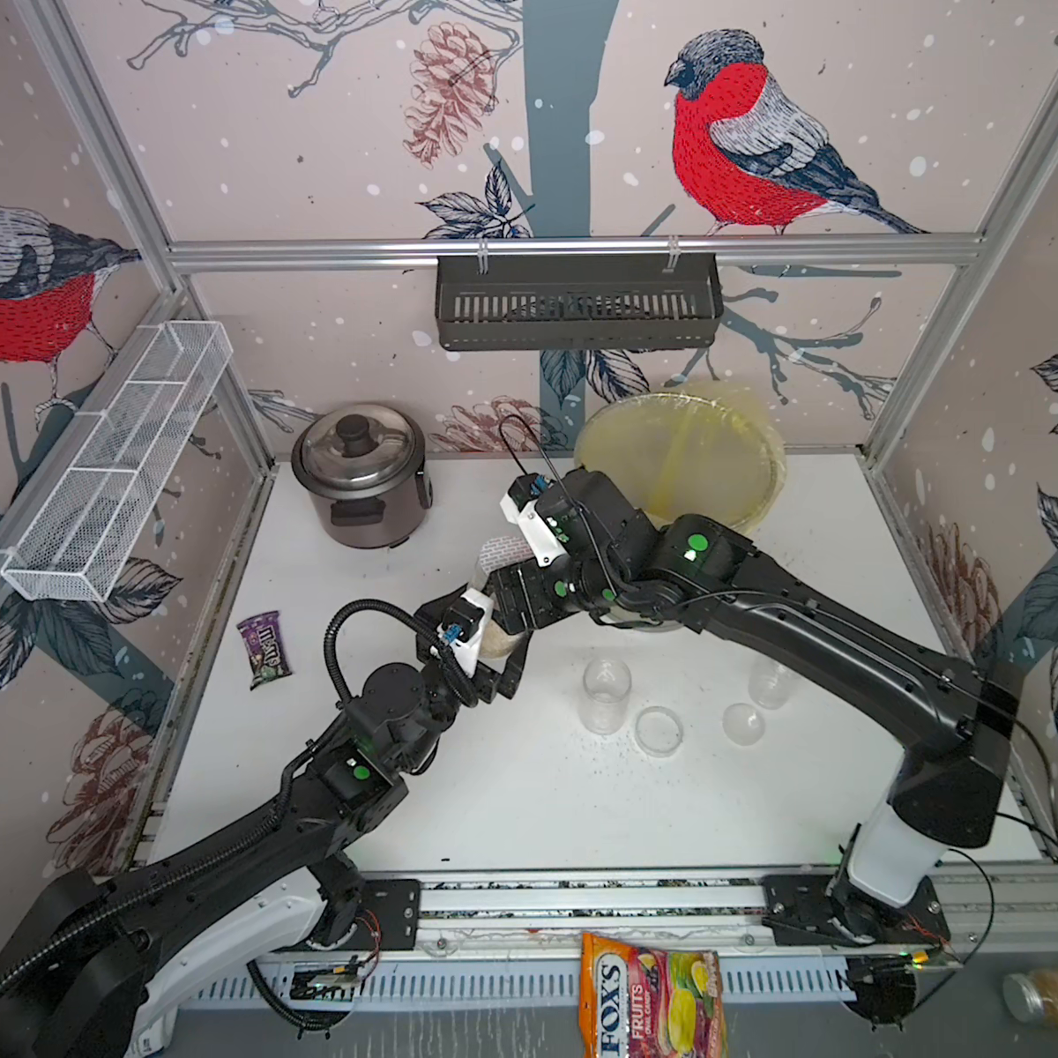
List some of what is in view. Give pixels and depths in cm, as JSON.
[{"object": "small clear jar with rice", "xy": [607, 680], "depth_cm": 84.8}, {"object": "silver rice cooker", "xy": [361, 466], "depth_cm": 99.4}, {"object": "white wire mesh shelf", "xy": [73, 547], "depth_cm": 71.1}, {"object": "black hanging wire basket", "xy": [613, 301], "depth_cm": 108.4}, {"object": "purple M&M's candy packet", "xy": [267, 659], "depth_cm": 95.0}]
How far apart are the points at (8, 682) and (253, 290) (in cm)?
64.4
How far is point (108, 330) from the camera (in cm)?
86.0
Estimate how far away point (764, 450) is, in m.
0.850
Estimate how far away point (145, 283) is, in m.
0.946
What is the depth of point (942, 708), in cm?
43.2
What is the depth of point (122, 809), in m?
0.865
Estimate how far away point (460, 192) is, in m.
0.917
